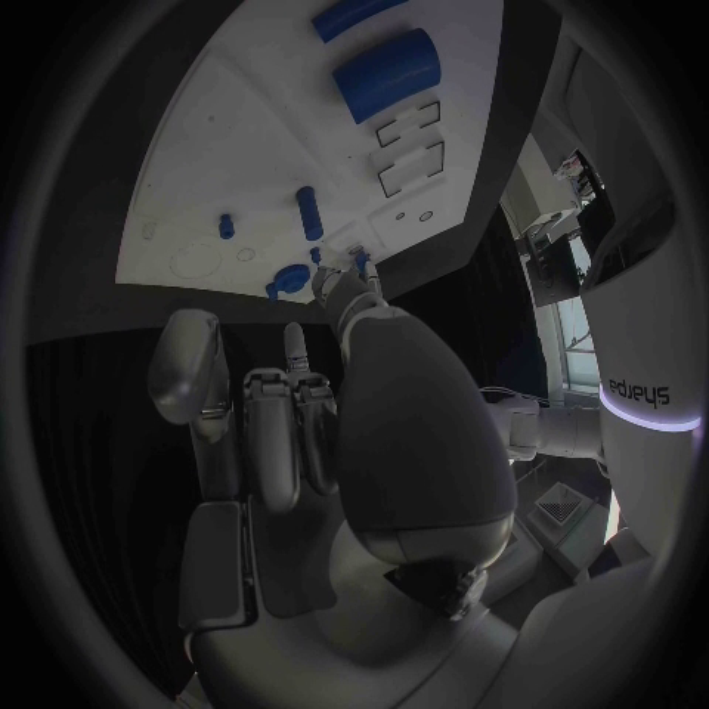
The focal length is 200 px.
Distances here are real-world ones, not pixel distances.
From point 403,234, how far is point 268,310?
12.64 inches

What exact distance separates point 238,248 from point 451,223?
1.203 feet

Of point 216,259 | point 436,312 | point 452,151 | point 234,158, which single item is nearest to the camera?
point 234,158

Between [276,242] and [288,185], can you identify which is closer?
[288,185]

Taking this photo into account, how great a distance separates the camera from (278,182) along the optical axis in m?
0.136

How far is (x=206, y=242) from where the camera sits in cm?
16.5

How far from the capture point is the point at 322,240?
26.0cm

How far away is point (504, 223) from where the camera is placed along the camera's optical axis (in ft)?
3.521

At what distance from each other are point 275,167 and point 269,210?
42 mm

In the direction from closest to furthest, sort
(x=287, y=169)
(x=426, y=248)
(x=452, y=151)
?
1. (x=287, y=169)
2. (x=452, y=151)
3. (x=426, y=248)

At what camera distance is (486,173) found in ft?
0.656

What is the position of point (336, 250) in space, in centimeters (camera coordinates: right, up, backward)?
(-2.2, 13.1, -29.6)

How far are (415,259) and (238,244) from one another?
40.1 cm

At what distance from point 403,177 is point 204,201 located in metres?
0.187

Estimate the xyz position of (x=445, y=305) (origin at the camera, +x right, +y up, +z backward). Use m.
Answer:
(0.613, 0.252, -1.174)

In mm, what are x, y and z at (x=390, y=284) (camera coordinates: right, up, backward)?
(123, 169, -578)

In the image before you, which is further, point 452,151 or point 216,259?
point 216,259

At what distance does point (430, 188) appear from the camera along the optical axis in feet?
0.699

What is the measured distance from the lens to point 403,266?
473 mm

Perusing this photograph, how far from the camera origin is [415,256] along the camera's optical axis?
0.437 meters

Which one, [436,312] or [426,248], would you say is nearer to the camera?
[426,248]

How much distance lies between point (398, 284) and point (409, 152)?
0.479 m

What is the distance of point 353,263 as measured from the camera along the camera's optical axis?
1.167 ft
